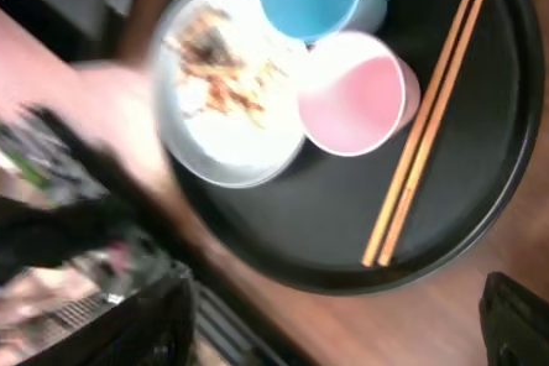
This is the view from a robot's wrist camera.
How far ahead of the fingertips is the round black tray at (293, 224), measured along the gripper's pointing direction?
around 245 mm
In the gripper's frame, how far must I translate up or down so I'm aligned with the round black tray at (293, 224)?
down by 159 mm
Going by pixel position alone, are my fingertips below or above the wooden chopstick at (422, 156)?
below
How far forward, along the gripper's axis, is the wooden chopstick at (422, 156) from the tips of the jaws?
around 219 mm
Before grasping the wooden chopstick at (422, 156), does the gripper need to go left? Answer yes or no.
no
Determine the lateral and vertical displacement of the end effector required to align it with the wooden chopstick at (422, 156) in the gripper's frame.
right by 69 mm and down by 73 mm
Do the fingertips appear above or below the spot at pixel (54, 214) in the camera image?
below
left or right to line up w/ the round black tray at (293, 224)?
left
